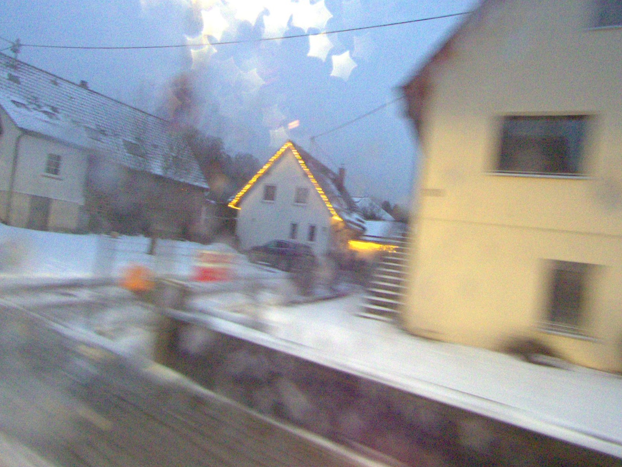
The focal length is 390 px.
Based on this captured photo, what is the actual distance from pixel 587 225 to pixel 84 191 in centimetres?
2607

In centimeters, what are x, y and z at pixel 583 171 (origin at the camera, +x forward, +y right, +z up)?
(719, 506, 111)

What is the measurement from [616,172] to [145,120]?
7.71 metres

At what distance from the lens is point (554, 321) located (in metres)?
7.29

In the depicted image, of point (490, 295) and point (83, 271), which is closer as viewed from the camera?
point (490, 295)

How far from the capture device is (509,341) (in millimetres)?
7239

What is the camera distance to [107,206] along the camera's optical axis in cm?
2563

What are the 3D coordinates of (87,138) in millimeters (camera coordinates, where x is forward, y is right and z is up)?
(24926, -14284, 5836)

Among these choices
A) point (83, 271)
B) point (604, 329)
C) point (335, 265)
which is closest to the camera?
point (604, 329)

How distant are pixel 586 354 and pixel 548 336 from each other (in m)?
0.62

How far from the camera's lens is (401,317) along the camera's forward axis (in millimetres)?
8028

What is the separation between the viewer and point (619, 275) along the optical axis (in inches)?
265

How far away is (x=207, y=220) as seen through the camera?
35.0m

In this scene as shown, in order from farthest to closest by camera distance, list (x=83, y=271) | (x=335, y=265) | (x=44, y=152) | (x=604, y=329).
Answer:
(x=44, y=152)
(x=335, y=265)
(x=83, y=271)
(x=604, y=329)

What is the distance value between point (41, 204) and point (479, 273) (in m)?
21.2

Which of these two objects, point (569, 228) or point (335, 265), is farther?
point (335, 265)

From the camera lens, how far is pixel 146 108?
3676 mm

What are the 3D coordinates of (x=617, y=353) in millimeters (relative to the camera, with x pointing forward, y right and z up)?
(6632, 5302, -1999)

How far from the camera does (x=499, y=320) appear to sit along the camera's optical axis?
7345 millimetres

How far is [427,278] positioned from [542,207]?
2473 mm

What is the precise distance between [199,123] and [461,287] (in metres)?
6.05

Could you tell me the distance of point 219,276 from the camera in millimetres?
6528

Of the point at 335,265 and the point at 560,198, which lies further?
the point at 335,265
